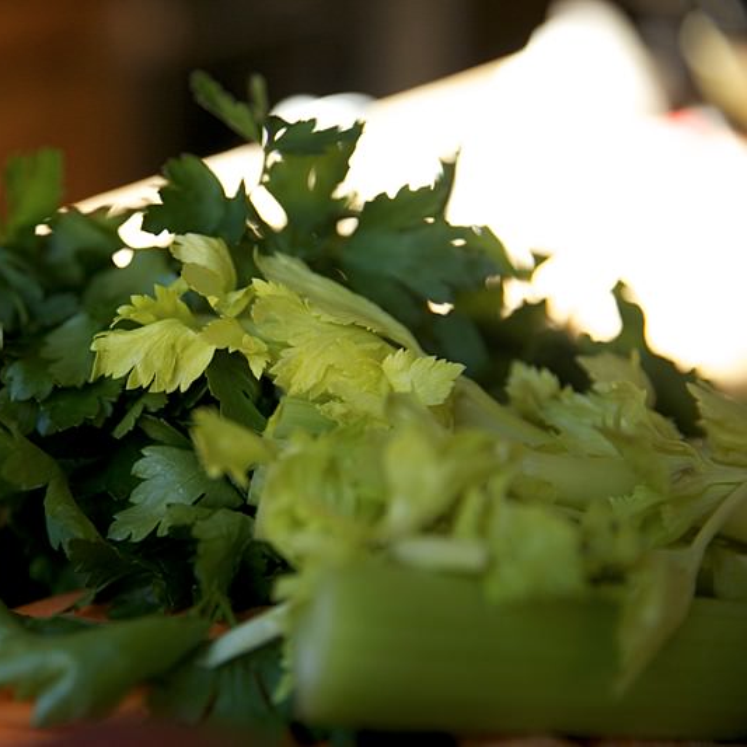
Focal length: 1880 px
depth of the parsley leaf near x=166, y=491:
52.3 centimetres
